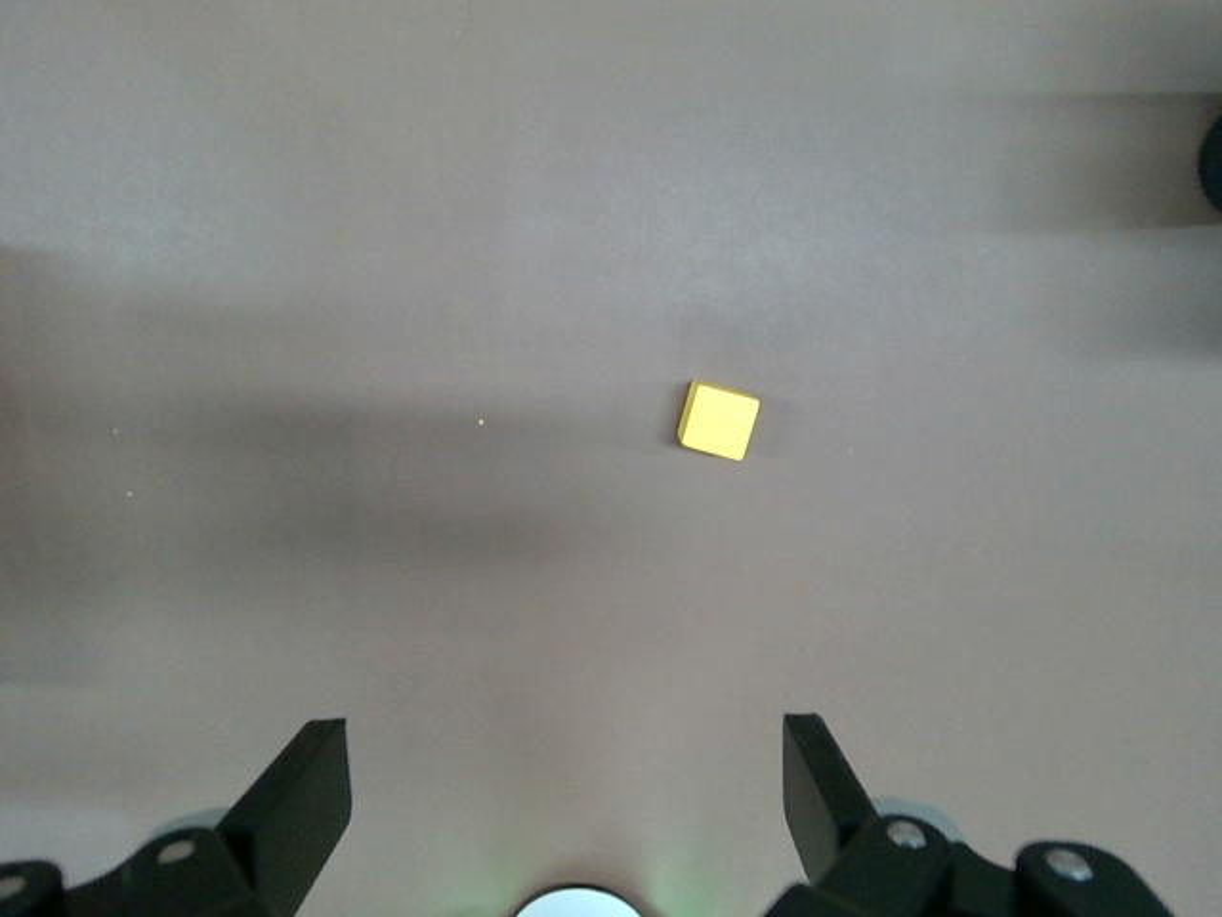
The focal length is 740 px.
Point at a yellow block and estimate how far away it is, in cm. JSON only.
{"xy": [718, 415], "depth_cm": 57.7}
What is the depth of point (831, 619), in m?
0.655
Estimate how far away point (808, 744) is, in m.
0.135
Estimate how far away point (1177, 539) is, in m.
0.636
